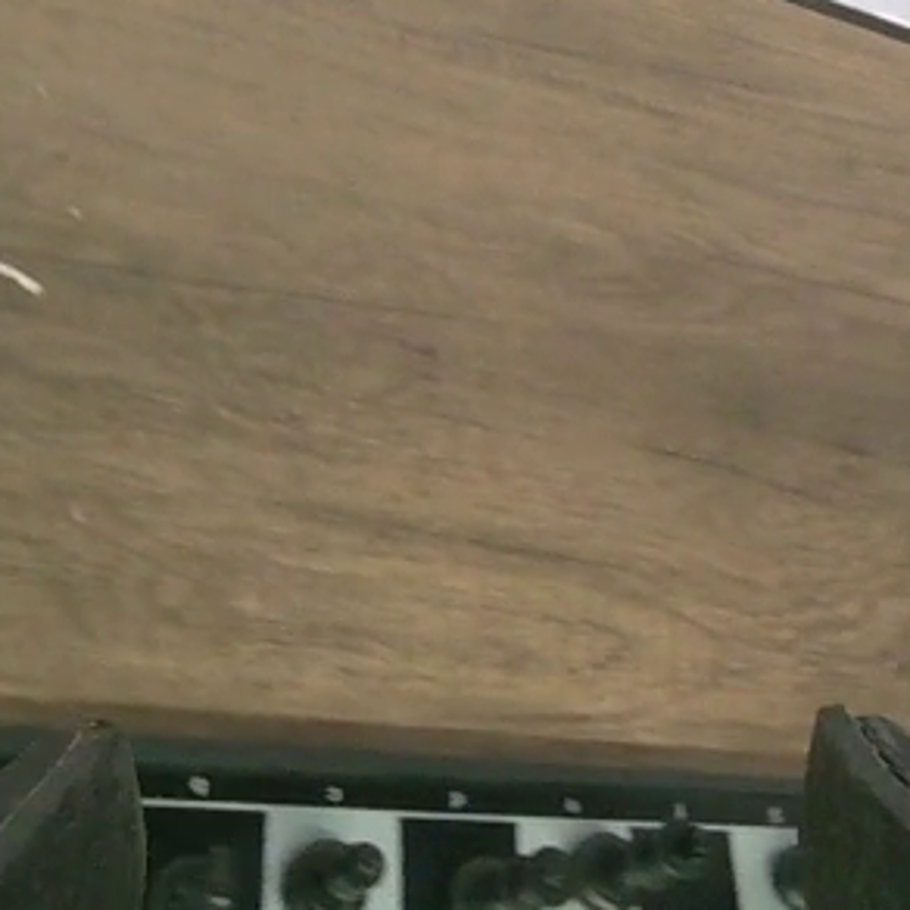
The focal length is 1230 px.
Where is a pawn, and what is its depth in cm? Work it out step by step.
Location: (325, 883)
Edges: (294, 860), (364, 902)
Span in the image = √((364 − 294)² + (902 − 860)²) = 82 px
Physical span ≈ 1.8 cm
Depth = focal length × physical span ÷ span in the image = 1230 × 1.8 ÷ 82 = 27.0 cm
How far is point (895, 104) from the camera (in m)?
0.577
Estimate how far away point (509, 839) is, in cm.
29.6
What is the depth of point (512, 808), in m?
0.301
